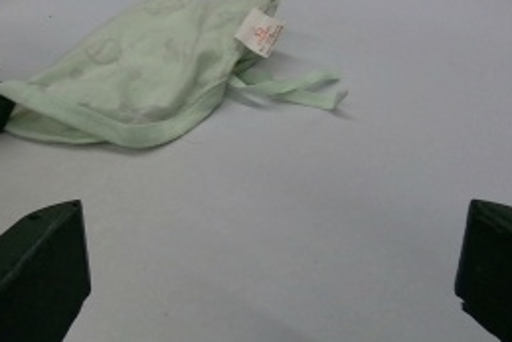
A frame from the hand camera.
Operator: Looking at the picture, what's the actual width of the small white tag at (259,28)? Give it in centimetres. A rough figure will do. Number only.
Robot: 2
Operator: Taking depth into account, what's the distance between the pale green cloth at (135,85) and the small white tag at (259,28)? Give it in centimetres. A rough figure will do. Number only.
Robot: 8
